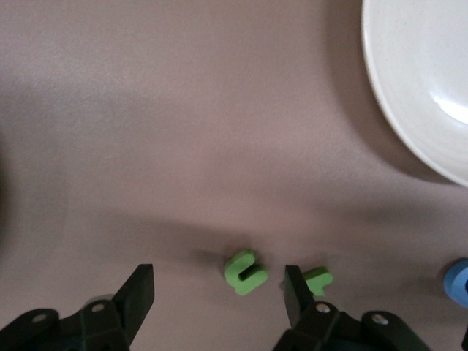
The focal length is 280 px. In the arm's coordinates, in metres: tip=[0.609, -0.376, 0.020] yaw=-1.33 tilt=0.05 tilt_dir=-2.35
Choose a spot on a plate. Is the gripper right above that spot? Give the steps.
Plate: at (414, 40)
Spot straight below the gripper: (219, 265)
Error right in the picture ≈ 0.118 m
Error up in the picture ≈ 0.140 m
Picture right, in the arm's axes = (cos(yaw), sin(yaw)) = (cos(-1.33), sin(-1.33)) = (0.238, -0.971)
Picture up, in the arm's axes = (-sin(yaw), cos(yaw)) = (0.971, 0.238)
Move = error right × picture right + error up × picture up = 0.118 × (0.238, -0.971) + 0.140 × (0.971, 0.238) = (0.164, -0.081) m
Goal = tip + move = (0.609, -0.376) + (0.164, -0.081) = (0.773, -0.457) m
Length of the move = √(0.164² + (-0.081)²) = 0.183 m
Lined up (within 0.02 m)? 0.183 ≥ 0.02, so no
